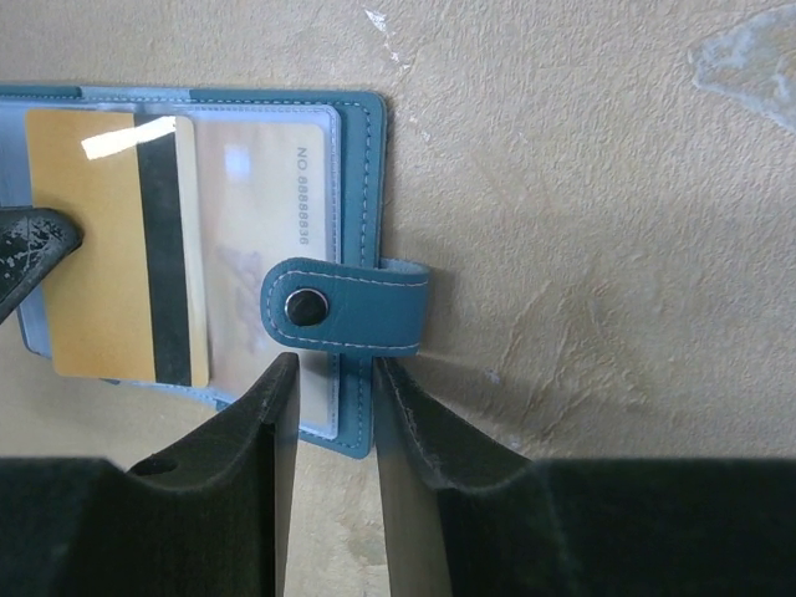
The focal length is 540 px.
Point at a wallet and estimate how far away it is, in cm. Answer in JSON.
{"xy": [215, 183], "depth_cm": 15.0}
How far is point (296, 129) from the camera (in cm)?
13.4
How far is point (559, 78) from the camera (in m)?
0.11
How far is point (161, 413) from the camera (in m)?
0.21
